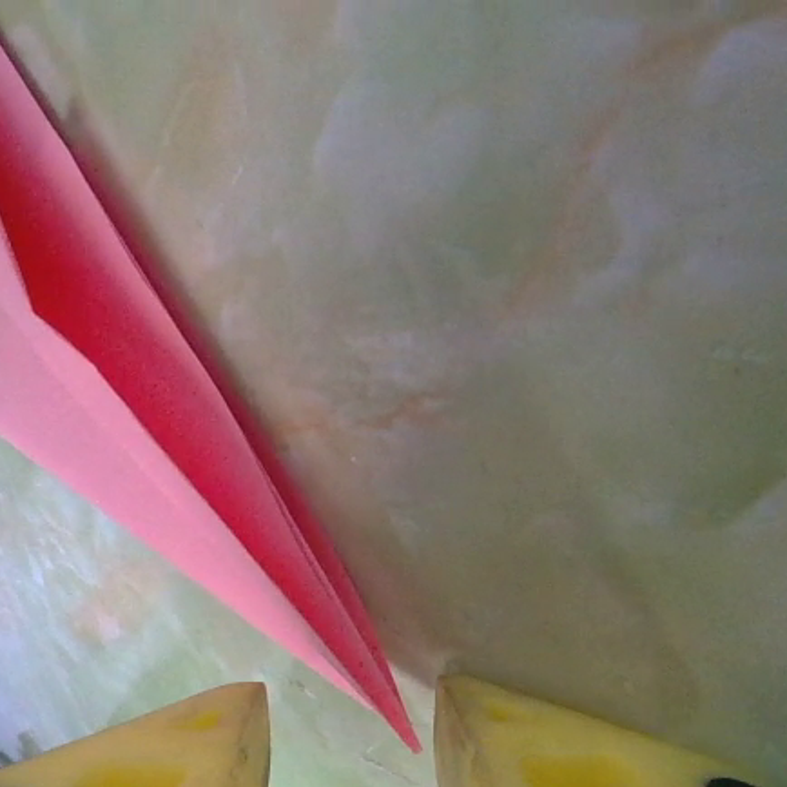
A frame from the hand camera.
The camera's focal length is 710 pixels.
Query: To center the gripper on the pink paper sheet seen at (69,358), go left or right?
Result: Left
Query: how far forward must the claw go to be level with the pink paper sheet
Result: ~0.044 m
